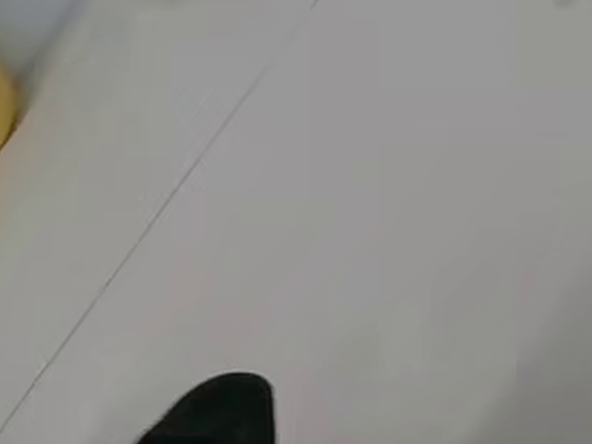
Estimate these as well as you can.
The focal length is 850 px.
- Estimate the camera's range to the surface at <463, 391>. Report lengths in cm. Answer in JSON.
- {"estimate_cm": 14.1}
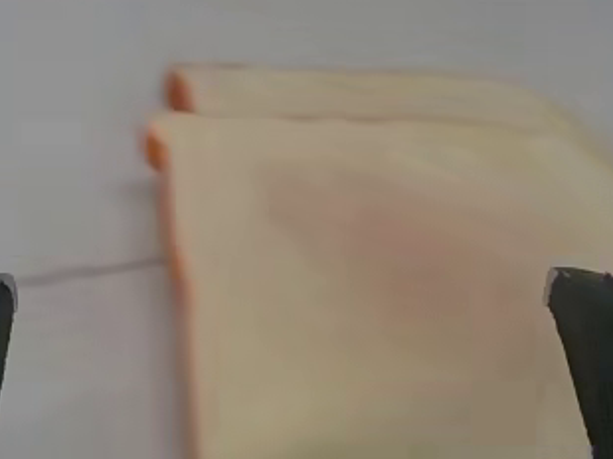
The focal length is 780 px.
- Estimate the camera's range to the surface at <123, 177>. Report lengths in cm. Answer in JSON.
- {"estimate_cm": 22.6}
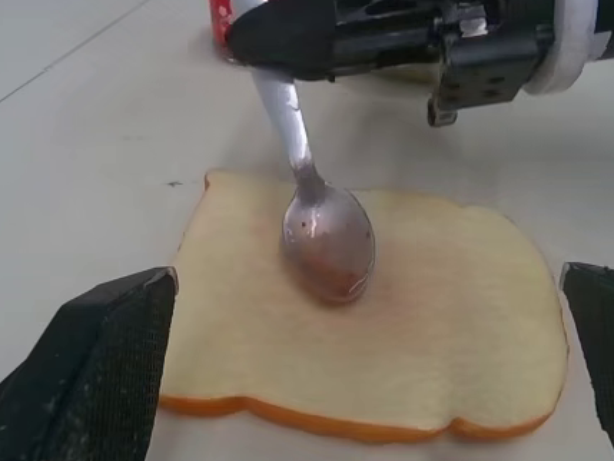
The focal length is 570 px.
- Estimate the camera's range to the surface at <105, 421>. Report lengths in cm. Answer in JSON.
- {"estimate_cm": 7.0}
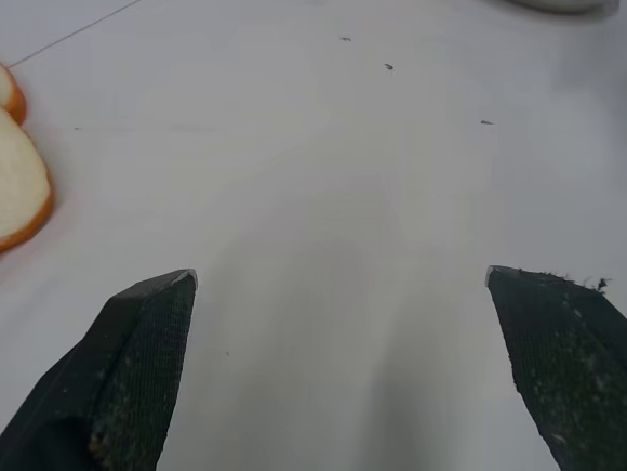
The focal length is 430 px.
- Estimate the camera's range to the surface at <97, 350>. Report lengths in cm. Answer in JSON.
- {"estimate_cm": 6.4}
